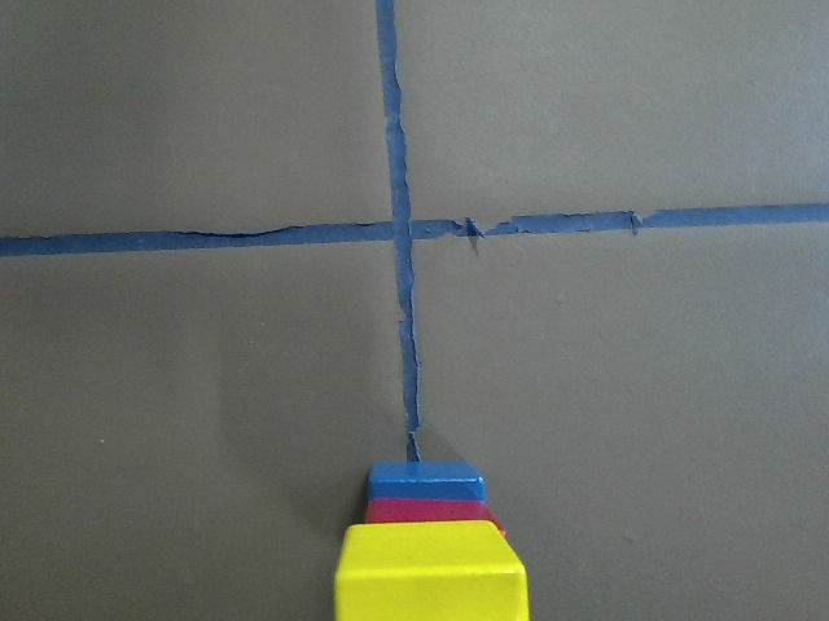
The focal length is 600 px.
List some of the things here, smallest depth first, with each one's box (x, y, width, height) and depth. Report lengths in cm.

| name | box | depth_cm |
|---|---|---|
| yellow block | [335, 520, 193, 101] | 17.3 |
| red block | [365, 498, 141, 39] | 23.4 |

